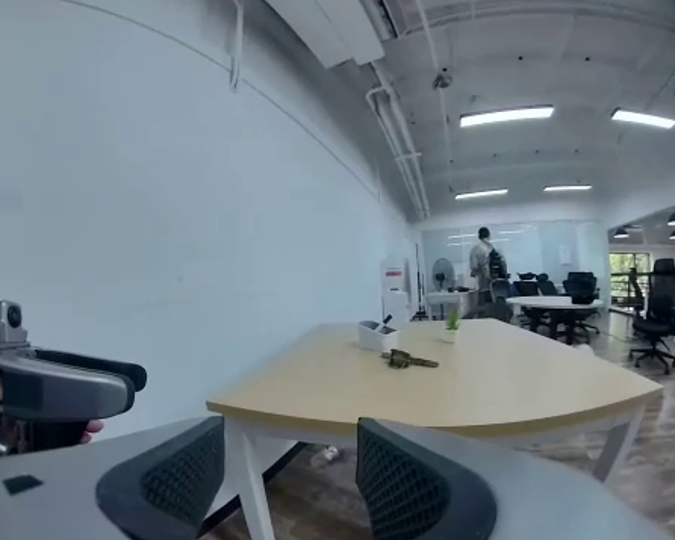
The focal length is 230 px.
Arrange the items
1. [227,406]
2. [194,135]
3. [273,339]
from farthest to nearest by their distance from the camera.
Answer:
[273,339] > [194,135] > [227,406]

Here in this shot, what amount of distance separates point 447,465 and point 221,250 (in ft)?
3.053

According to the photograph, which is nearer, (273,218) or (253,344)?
(253,344)

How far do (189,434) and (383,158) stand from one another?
15.343ft

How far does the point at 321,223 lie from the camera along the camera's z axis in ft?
5.492

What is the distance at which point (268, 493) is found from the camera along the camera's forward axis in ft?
2.494

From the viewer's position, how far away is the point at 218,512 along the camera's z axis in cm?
55.6

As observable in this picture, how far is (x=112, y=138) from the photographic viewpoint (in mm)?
465

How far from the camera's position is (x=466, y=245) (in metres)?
5.069

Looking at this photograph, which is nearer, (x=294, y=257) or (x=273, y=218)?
(x=273, y=218)

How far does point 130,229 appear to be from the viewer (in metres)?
0.515

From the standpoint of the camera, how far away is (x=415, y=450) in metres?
0.061

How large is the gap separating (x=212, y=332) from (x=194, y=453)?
80.8 centimetres

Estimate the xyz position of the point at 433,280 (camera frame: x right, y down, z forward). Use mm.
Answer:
(2111, 196, 5001)

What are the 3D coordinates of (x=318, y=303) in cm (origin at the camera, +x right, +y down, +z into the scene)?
(-12.0, 21.6, 147.8)

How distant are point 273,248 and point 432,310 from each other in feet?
11.564

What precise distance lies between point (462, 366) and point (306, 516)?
921mm

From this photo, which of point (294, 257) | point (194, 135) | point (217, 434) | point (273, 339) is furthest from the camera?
point (294, 257)

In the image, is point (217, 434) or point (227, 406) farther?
point (227, 406)

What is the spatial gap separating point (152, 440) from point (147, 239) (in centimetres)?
75.1

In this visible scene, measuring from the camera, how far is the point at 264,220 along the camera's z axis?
1.094 meters

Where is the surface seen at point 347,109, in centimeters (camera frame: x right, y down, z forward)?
(19.9, -210.1, 279.5)

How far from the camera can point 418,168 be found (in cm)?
380.5
